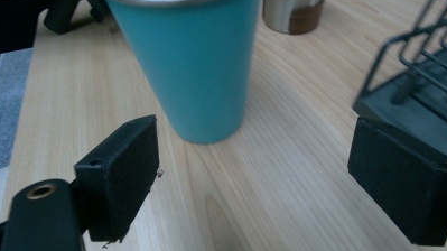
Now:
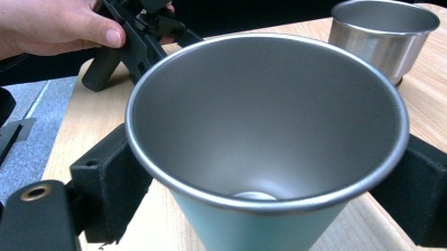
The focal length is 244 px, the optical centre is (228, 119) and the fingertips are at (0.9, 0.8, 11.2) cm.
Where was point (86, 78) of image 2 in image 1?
[48, 20]
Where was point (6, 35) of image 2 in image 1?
out of view
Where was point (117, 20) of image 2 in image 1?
out of view
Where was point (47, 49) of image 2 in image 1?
out of view
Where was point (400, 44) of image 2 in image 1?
out of view
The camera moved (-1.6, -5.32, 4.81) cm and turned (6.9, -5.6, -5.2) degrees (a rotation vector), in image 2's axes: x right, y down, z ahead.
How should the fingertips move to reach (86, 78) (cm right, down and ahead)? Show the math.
Same point in image 1: (48, 20)
Lens distortion: small
Without the rotation = (48, 20) rotated by (-6.9, 5.6, 5.2) degrees = (96, 44)
Parallax in y = 44 − 78 = -34 px
Pixels from centre = 44 − 119 = -75 px
Depth = (focal length × move down − pixels from centre × move ahead) ÷ parallax = (244 × (-5.32) − (-75) × 4.81) ÷ (-34) = (-1298.08 − (-360.75)) ÷ (-34) = -937.33 ÷ (-34) = 27.6 cm
Right of the camera = (x − centre x) × depth ÷ focal length = (86 − 228) × 27.6 ÷ 244 = -16.1 cm
Down from the camera = (y − centre y) × depth ÷ focal length = (78 − 119) × 27.6 ÷ 244 = -4.6 cm
From the fingertips = (right, down, depth) − fingertips = (-16.1, -4.6, 27.6) − (0.9, 0.8, 11.2) = (-17.0, -5.4, 16.4) cm
Between the fingers? no
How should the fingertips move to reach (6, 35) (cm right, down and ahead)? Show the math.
Same point in image 1: out of view, so can't triangulate
Depth ≈ 21.2 cm
Right of the camera ≈ -19.5 cm
Down from the camera ≈ -7.4 cm
From the fingertips = (right, down, depth) − fingertips = (-19.5, -7.4, 21.2) − (0.9, 0.8, 11.2) = (-20.4, -8.2, 10.0) cm
Between the fingers? no
